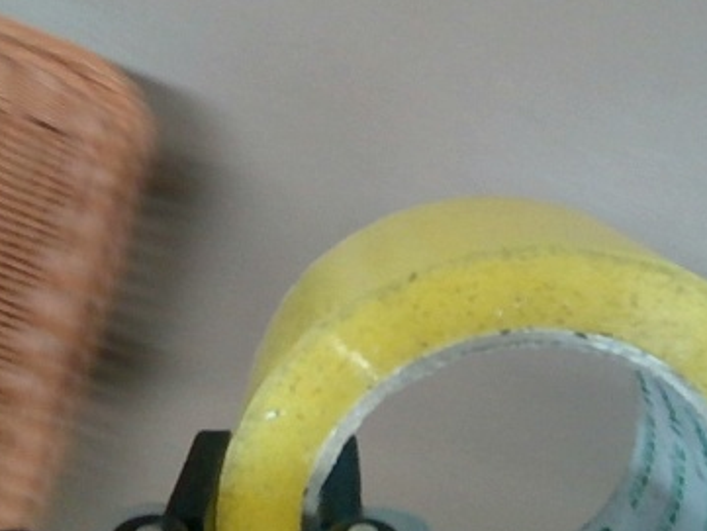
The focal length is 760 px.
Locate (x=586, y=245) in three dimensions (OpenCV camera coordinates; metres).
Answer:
(0.038, -0.003, 0.125)

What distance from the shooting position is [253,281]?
0.368 m

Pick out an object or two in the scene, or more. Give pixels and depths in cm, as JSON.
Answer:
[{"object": "tape", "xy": [531, 414], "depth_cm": 39.2}]

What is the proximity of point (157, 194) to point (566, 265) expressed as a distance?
0.270 metres

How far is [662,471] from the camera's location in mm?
170

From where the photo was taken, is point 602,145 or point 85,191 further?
point 602,145

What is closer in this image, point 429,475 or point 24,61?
point 24,61

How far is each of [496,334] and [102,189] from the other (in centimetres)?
20.9

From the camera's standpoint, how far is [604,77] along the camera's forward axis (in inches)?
14.60

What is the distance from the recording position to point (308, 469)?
0.425 feet

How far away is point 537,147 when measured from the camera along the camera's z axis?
37.3 cm

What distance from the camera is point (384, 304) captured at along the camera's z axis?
123 mm

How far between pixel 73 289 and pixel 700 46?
1.031ft

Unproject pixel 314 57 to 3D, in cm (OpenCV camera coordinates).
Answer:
(-1.9, -9.9, 35.6)

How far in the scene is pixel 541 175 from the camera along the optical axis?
0.375 meters

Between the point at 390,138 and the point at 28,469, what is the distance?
0.216 metres

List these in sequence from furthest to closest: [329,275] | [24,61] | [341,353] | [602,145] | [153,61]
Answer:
[602,145] → [153,61] → [24,61] → [329,275] → [341,353]

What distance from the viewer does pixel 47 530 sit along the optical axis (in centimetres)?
37.7
